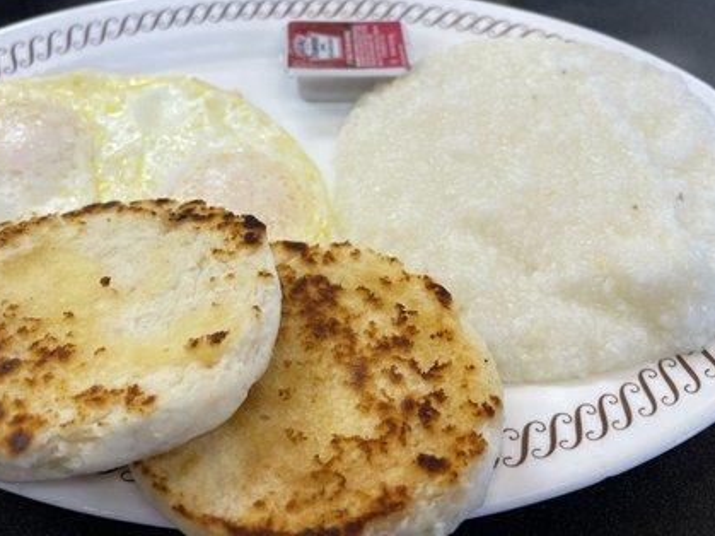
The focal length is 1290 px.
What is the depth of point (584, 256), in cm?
38.8
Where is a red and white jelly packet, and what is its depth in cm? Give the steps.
Location: (343, 57)
Endpoints: (287, 64), (406, 50)
Span in pixels = √((406 - 287)² + (64 - 50)²) = 120 px
Actual span ≈ 4.4 cm
Depth = focal length × actual span / span in pixels = 1290 × 4.4 / 120 = 47.3 cm
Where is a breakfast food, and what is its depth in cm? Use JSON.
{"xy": [553, 200], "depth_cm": 40.6}
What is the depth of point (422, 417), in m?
0.335
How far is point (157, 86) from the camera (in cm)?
46.6
